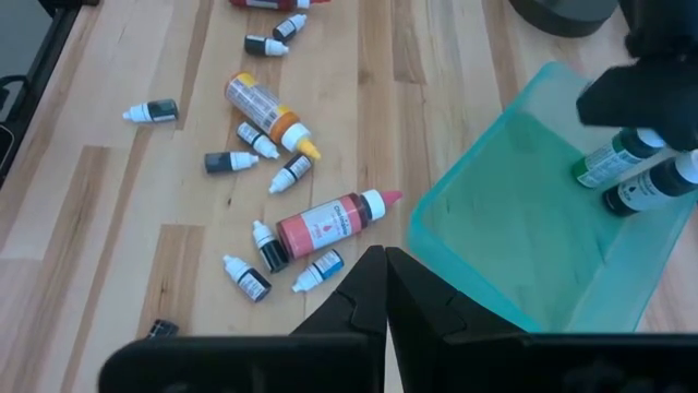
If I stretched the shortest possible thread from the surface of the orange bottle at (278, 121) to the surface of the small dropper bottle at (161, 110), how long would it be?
49 mm

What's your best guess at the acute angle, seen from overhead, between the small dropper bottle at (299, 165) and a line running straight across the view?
51°

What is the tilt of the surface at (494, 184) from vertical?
90°

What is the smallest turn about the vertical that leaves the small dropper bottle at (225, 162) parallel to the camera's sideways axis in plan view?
13°

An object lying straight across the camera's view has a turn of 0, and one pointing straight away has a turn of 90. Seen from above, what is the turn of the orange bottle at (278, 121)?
41°

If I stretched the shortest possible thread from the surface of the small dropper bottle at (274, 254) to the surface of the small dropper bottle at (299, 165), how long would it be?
30 mm

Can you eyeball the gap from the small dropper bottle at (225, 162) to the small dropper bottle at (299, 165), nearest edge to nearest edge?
25 mm

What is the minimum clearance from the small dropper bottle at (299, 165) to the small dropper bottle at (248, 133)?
14 mm

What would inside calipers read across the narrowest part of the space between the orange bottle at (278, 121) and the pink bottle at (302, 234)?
51 mm

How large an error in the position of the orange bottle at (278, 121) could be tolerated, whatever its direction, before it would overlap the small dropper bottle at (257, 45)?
59 mm

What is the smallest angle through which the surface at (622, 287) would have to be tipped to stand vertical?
7°

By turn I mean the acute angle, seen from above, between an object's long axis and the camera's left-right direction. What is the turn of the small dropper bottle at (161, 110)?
18°

